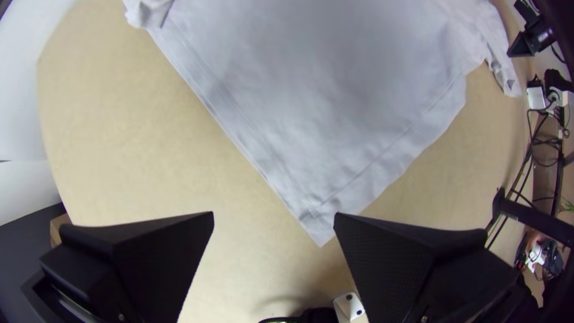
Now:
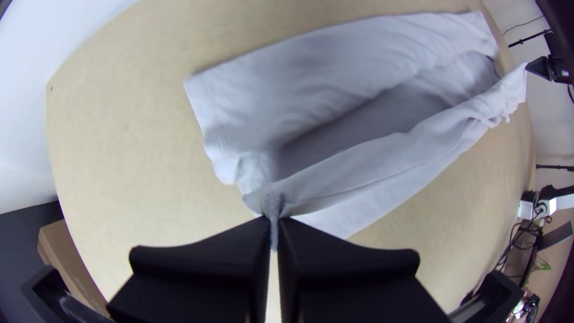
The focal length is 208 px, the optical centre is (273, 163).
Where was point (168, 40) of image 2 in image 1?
out of view
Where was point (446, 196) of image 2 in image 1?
[398, 23]
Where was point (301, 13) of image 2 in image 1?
out of view
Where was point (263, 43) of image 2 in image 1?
out of view
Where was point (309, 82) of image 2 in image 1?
out of view
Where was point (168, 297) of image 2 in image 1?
on the gripper
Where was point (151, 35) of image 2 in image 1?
out of view
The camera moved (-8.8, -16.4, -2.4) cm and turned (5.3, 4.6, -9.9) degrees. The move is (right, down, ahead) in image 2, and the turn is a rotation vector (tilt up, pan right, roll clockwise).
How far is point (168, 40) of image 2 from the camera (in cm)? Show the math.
Match in image 1: out of view, so can't triangulate
Estimated depth: about 18.4 cm
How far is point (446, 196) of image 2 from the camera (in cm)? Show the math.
Match in image 1: (398, 23)
Lens distortion: too large to triangulate
Estimated depth: about 20.9 cm
